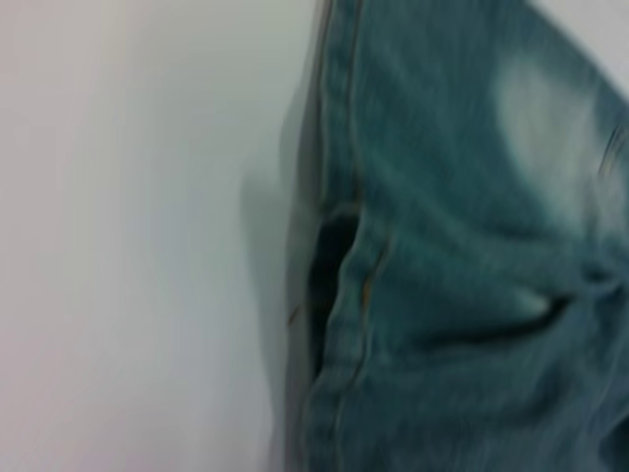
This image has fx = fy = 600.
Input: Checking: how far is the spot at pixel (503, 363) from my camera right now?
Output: Close to 10 inches.
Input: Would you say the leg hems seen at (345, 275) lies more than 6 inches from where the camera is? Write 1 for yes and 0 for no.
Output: 1
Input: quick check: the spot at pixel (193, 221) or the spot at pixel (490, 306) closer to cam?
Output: The spot at pixel (193, 221) is closer to the camera.
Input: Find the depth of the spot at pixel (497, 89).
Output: The depth is 13 inches.
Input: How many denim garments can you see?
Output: One
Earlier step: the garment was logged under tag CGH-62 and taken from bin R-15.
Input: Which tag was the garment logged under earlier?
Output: The garment was logged under tag CGH-62.
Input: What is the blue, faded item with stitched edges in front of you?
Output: A denim garment
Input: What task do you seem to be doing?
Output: I seem to be handling or folding a piece of denim clothing on a white surface.
